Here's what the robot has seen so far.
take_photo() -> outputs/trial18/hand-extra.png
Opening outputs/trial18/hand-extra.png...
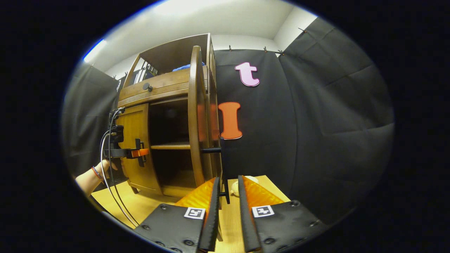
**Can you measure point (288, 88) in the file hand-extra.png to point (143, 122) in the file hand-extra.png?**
113.0 centimetres

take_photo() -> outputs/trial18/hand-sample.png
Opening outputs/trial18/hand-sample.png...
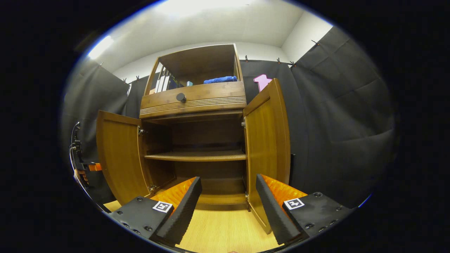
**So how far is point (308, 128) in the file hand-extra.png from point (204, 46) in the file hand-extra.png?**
I get 108.9 centimetres.

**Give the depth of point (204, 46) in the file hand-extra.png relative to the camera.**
Maybe 63.1 centimetres.

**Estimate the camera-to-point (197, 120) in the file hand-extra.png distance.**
Depth: 14.6 centimetres.

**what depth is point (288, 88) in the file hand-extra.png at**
It's 86.1 centimetres away.

